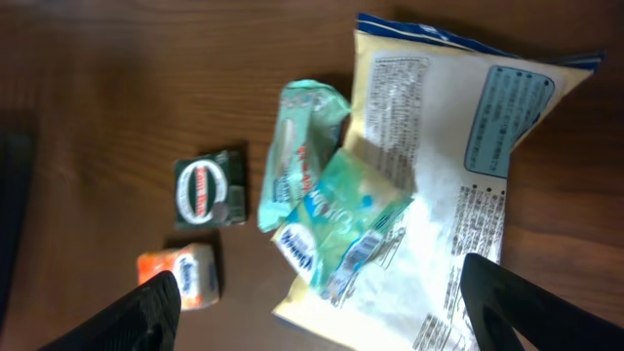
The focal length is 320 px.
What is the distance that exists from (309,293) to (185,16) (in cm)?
31.7

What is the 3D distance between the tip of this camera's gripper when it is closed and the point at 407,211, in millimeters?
106

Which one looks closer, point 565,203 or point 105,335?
point 105,335

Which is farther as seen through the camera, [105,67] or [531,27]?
[105,67]

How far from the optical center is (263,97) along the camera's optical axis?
0.942 feet

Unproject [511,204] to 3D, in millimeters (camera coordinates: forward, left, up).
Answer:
(196, -126, -19)

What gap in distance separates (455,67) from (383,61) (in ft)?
0.14

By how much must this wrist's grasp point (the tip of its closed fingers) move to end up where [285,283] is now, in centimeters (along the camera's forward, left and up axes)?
(16.2, 1.9, -5.4)

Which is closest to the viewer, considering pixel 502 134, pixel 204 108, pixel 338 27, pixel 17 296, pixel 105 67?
pixel 502 134

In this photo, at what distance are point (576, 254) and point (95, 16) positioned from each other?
1.862ft

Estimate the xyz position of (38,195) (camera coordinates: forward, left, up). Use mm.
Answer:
(433, 374, -29)

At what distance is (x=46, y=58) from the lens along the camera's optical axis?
46.5cm

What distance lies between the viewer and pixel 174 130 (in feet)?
1.09

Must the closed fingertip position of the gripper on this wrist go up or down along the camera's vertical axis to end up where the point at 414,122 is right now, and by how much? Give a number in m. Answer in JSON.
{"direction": "up", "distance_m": 0.064}

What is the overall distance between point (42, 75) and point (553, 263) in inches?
25.25

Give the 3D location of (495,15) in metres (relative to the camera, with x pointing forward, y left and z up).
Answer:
(0.212, -0.126, 0.108)

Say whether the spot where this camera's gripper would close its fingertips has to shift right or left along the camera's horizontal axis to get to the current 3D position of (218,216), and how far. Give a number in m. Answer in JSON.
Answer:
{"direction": "left", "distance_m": 0.074}

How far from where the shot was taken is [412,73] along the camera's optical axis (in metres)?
0.18

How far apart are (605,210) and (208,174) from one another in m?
0.27

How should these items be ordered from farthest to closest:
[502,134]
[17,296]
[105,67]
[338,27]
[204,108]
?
[17,296] > [105,67] > [204,108] > [338,27] > [502,134]

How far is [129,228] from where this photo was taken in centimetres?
34.6

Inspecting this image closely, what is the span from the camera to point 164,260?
0.907ft

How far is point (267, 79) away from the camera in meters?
0.29

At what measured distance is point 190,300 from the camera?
0.859ft

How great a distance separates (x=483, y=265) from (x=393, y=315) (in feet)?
0.35

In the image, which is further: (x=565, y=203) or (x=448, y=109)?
(x=565, y=203)

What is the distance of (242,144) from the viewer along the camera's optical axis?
291mm
